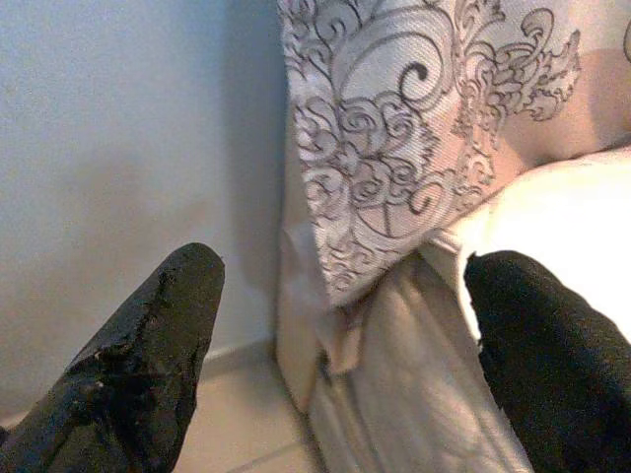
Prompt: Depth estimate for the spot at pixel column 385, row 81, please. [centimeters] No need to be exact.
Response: Approximately 23cm.

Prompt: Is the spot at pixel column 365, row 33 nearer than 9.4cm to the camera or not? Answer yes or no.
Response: no

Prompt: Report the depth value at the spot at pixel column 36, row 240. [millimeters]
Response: Looks like 426mm.

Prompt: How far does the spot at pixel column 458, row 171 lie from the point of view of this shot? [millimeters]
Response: Roughly 288mm.

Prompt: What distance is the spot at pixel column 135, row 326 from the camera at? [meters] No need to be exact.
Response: 0.06m.

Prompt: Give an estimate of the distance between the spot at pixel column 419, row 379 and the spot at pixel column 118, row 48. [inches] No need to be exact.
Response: ~16in

